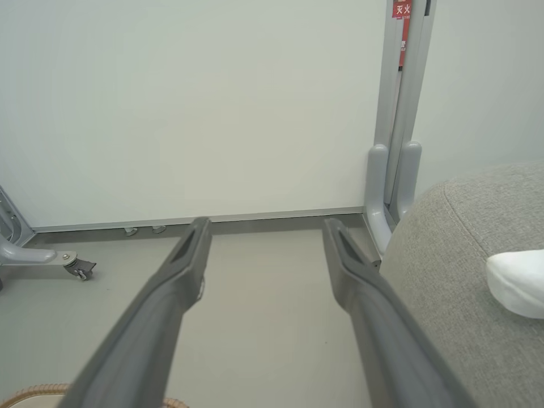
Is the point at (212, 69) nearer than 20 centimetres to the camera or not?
nope

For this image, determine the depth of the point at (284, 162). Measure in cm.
~62.3 centimetres

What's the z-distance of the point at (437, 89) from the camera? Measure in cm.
~53.1 centimetres

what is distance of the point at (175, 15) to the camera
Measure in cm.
~46.9 centimetres

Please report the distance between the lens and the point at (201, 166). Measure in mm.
~632 millimetres

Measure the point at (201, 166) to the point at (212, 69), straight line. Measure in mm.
~209 millimetres

